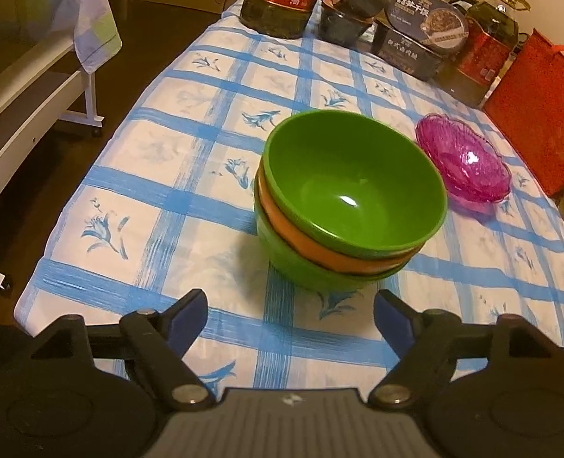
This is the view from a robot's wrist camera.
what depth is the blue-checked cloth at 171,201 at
32.4 centimetres
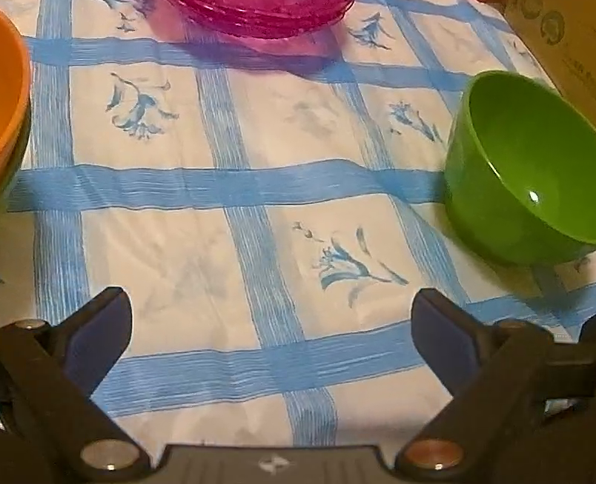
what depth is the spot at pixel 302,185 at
34.5 centimetres
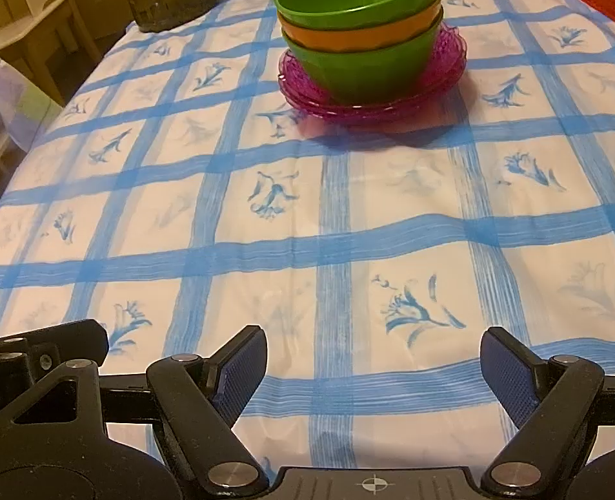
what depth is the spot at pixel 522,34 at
48.7 centimetres
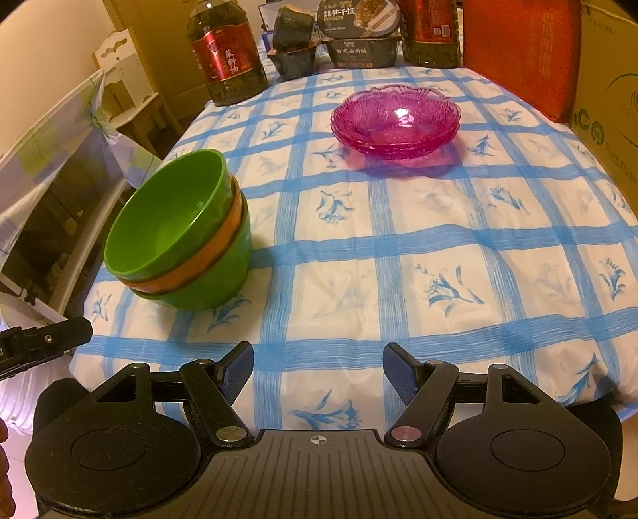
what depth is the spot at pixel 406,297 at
26.3 centimetres
